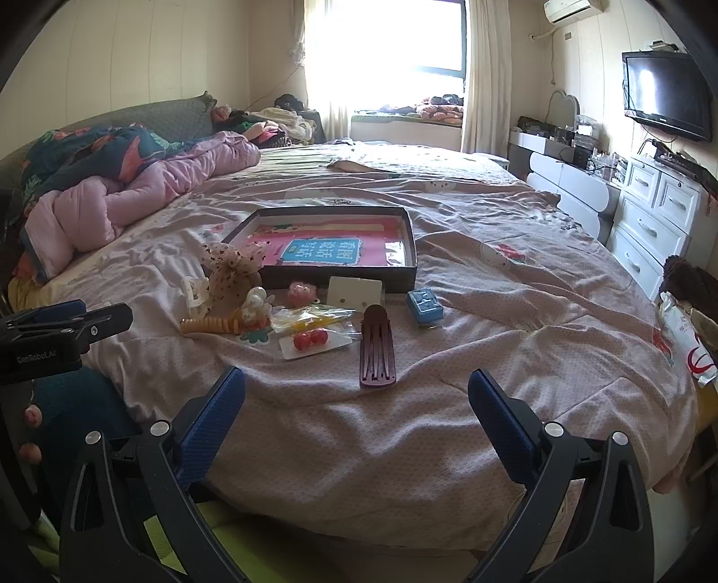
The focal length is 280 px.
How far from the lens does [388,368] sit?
24.4cm

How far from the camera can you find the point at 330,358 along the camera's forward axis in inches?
10.18

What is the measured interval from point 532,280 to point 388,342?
268mm

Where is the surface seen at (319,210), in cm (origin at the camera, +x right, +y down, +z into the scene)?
(-7.3, -16.7, 52.5)

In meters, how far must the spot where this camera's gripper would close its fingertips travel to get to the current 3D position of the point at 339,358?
0.135

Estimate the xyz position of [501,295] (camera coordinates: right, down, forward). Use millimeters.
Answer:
(177, 1, 304)

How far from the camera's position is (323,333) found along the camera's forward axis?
0.266 metres

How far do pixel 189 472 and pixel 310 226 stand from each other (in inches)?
19.95

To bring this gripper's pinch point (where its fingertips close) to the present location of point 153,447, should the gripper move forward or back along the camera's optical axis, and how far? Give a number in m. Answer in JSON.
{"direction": "back", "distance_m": 0.077}

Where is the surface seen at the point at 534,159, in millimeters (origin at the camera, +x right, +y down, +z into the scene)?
(1503, -1140, 1763)

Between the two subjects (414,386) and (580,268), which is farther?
(580,268)

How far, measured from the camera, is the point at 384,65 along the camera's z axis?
7.481ft

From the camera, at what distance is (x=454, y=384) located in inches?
8.90

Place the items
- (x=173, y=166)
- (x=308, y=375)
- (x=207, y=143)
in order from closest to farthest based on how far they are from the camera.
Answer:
1. (x=308, y=375)
2. (x=173, y=166)
3. (x=207, y=143)

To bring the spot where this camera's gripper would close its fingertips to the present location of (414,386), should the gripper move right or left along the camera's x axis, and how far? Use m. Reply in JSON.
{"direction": "right", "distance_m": 0.049}

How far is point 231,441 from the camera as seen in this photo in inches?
7.46

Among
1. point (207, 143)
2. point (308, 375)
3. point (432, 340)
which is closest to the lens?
point (308, 375)

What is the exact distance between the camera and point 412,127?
2.514m

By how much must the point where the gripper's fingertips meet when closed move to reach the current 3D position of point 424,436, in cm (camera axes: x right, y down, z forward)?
(5.1, 7.1, 5.6)

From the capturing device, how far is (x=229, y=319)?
292 mm

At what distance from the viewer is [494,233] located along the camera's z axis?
48.7 cm

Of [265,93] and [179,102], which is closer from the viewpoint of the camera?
[179,102]

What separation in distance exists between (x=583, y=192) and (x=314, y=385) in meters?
1.833

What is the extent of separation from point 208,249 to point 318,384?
198 mm

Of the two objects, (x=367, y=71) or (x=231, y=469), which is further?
(x=367, y=71)

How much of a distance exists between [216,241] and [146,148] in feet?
2.243

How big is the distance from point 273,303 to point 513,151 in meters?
2.948
